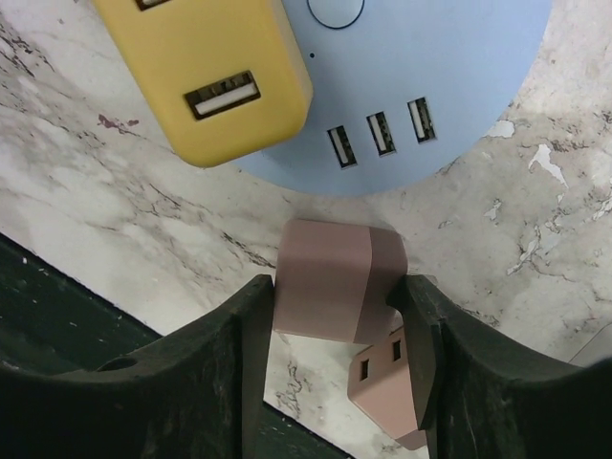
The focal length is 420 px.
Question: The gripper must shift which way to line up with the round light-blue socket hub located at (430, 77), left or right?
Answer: Right

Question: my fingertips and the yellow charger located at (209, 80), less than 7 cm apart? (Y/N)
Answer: N

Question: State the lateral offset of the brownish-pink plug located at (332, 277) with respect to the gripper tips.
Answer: 0.3 cm to the left

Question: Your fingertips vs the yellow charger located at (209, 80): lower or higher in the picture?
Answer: Lower

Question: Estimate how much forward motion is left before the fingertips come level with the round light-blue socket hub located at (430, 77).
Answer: 2.1 cm

